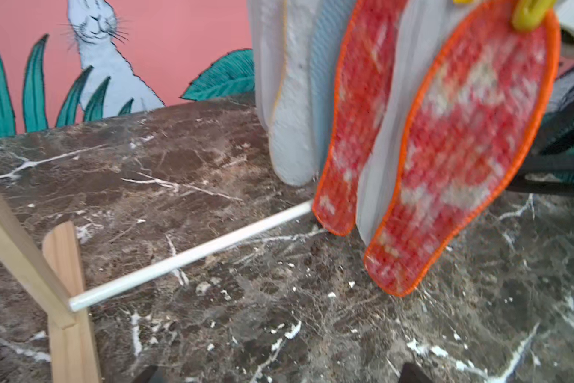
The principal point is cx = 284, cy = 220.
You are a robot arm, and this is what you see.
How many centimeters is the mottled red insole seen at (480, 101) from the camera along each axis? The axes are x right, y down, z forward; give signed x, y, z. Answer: 12.6, -6.6, 17.8
